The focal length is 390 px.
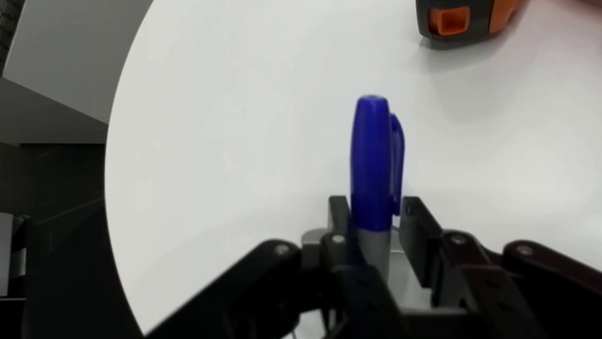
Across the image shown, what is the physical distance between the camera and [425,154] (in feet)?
0.927

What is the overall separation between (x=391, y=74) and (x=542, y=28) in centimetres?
10.6

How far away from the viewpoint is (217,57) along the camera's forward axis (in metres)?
0.387

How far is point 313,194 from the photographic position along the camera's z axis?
307 mm

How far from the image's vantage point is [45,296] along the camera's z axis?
30.90 inches

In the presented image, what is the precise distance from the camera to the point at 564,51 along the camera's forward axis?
26.6 centimetres

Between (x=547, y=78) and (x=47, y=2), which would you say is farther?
(x=47, y=2)

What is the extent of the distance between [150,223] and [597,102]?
1.164 feet

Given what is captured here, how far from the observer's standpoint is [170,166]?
1.213ft

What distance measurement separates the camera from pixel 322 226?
0.972ft

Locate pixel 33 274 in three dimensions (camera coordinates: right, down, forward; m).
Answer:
(-0.939, 0.369, 1.377)

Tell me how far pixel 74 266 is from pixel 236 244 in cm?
62.2

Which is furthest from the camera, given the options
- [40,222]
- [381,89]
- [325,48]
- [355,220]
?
[40,222]

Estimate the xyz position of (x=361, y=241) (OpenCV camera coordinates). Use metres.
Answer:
(0.026, 0.031, 0.168)

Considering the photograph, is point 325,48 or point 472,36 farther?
point 325,48

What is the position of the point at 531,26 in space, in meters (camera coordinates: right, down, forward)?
(0.162, -0.101, 0.279)

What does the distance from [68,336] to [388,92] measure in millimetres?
760

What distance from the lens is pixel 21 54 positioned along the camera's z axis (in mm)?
915

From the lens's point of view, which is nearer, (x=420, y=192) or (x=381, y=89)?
(x=420, y=192)

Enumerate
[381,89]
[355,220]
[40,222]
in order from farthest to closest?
[40,222]
[381,89]
[355,220]

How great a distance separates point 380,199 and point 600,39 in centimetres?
21.2

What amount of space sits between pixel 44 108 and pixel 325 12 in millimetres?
1003

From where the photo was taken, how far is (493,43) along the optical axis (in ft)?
0.939
